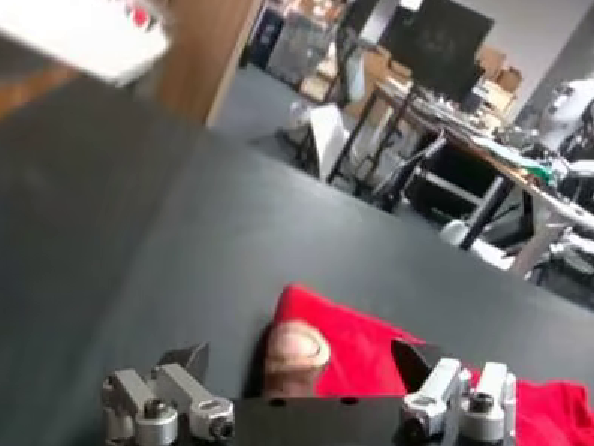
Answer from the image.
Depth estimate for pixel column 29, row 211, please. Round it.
0.3 meters
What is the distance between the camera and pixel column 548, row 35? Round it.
6.2 meters
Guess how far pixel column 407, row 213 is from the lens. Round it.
3.7 meters
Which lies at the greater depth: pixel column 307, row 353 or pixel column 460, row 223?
pixel column 460, row 223
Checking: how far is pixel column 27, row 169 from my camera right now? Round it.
0.3 meters
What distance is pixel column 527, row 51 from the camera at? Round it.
6.3 meters
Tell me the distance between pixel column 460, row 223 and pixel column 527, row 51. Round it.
4.3 meters
